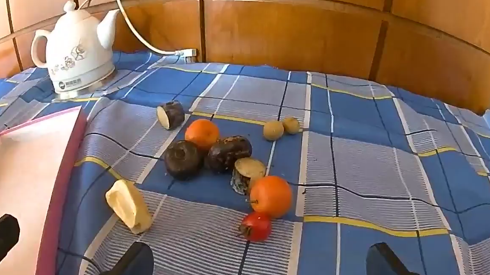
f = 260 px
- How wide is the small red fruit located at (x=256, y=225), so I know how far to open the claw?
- roughly 2.7 cm
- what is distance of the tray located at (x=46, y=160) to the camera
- roughly 27.3 cm
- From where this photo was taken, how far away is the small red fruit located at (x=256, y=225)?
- roughly 21.3 cm
